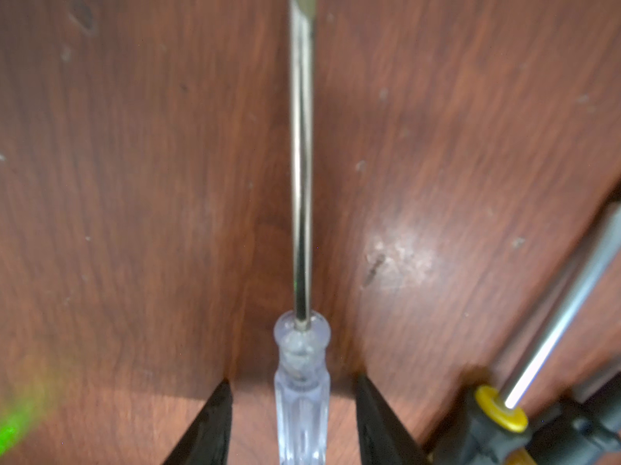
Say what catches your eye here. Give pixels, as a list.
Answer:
- clear-handled screwdriver [300,241]

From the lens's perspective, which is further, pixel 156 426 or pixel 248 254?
pixel 156 426

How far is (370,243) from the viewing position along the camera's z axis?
0.071m

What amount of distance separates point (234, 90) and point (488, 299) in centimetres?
8.7

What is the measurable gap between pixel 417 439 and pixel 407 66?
0.417 feet

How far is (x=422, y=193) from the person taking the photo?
0.066 meters

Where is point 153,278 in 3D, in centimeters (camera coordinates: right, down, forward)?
(-4.5, 1.2, 7.2)

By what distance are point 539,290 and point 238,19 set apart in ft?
0.334

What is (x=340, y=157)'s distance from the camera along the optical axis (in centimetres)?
6.1

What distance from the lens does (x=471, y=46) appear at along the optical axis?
0.177ft

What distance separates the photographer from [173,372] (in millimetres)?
88

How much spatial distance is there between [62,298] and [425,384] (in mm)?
122

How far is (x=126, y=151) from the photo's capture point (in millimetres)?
58

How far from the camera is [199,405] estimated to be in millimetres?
95

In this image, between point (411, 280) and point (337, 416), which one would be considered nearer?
point (411, 280)

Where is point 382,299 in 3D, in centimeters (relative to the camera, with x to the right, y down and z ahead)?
(2.1, 1.9, 7.9)

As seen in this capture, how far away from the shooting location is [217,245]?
6.9cm
